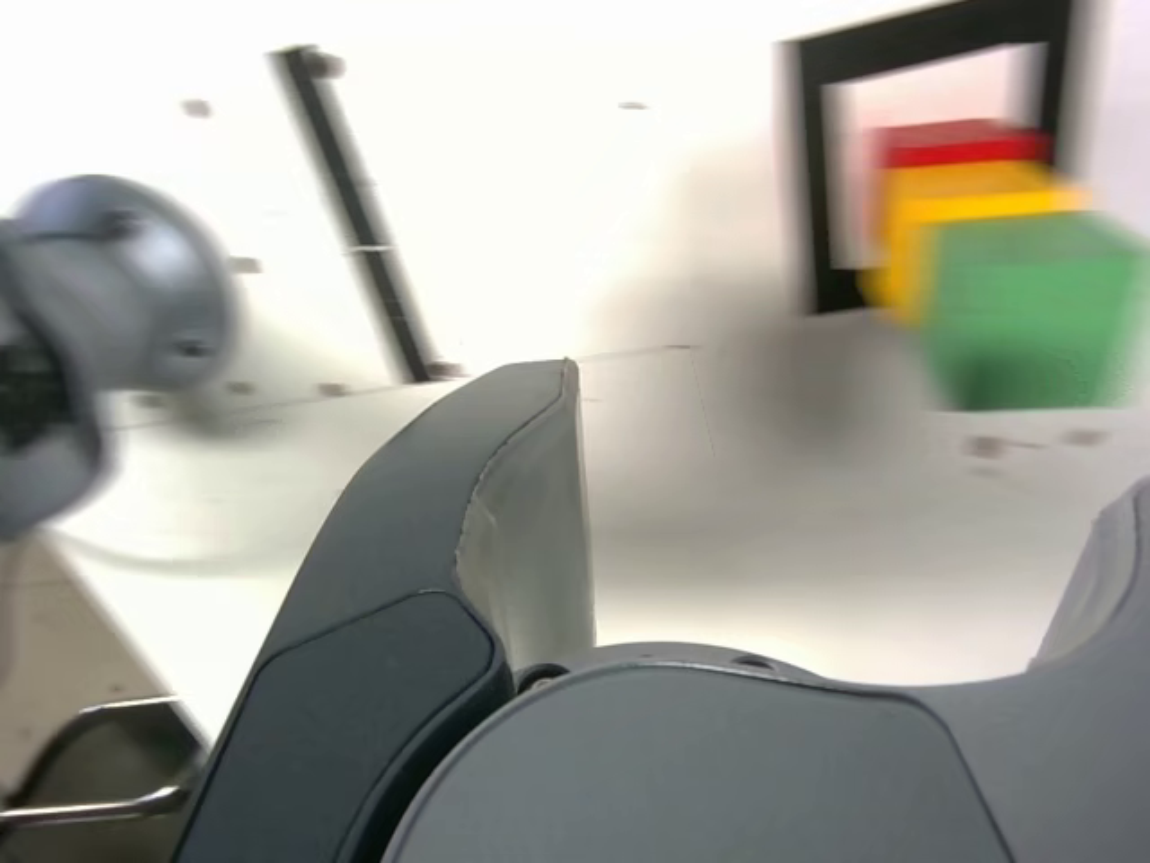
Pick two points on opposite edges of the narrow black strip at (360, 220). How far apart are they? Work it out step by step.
True size ≈ 14.8 cm
Edges: (292, 49), (425, 381)
Size in pixels = √((425 - 292)² + (381 - 49)²) = 358 px
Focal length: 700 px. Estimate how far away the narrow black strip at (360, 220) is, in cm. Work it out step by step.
Distance from the camera = focal length × true size / size in pixels = 700 × 14.8 / 358 = 28.9 cm
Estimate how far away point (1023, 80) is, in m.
0.24
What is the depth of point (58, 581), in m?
1.34
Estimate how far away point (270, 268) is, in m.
0.32
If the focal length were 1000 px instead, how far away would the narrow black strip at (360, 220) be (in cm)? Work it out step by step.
Distance from the camera = focal length × true size / size in pixels = 1000 × 14.8 / 358 = 41.3 cm
